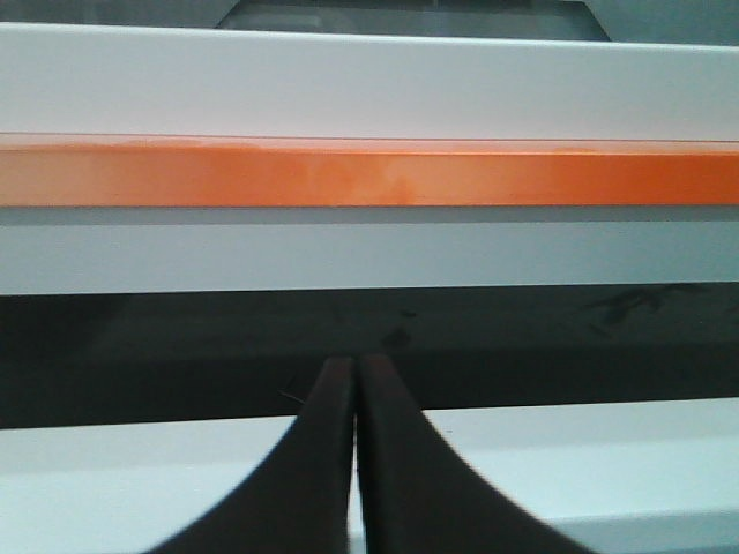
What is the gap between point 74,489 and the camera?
22.0 centimetres

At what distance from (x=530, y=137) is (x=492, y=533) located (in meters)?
0.191

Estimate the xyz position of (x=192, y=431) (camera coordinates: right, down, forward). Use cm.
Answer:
(-7.3, 7.9, 25.2)

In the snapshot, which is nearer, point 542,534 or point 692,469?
point 542,534

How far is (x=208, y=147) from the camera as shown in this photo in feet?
0.635

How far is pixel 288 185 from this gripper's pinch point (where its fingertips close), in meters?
0.099

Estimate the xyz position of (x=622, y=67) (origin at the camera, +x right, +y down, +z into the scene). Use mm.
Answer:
(101, -70, 220)

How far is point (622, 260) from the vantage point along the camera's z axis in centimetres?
24.5

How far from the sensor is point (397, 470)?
7.5cm

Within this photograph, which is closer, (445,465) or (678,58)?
(445,465)

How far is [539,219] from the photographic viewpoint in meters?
0.233

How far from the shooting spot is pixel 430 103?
0.714 ft

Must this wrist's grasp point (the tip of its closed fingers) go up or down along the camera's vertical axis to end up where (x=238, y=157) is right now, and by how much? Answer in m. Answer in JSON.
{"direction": "up", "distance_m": 0.062}

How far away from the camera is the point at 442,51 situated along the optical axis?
0.210 metres

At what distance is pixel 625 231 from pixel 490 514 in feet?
0.665

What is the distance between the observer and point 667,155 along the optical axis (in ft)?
0.691

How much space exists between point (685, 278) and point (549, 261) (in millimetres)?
64

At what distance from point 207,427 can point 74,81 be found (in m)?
0.153

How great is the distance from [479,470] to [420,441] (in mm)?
160

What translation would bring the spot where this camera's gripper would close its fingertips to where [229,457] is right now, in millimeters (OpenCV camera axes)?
(-54, 56, 119)

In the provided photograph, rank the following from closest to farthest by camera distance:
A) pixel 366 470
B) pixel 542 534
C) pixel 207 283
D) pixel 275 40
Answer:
pixel 542 534 < pixel 366 470 < pixel 275 40 < pixel 207 283

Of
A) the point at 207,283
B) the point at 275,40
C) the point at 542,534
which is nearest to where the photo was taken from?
the point at 542,534

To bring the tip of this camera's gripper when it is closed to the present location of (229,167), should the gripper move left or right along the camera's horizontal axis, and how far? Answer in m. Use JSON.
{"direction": "left", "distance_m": 0.044}

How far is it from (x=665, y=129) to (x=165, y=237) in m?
0.204

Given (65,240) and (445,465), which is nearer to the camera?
(445,465)

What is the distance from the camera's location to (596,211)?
0.233 metres

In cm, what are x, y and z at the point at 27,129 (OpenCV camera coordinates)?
(-11.9, -4.4, 20.6)
